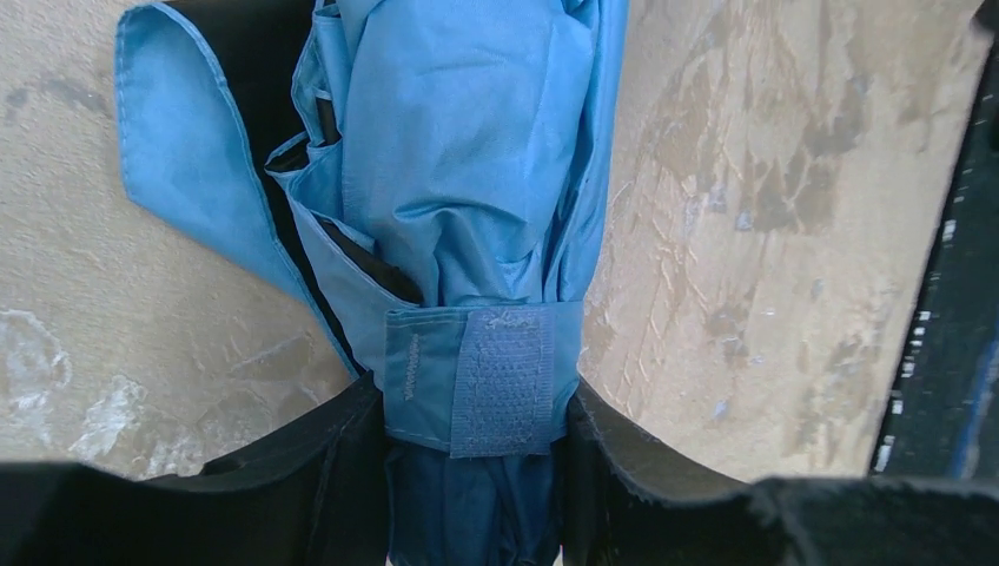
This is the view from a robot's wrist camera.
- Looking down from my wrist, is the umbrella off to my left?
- yep
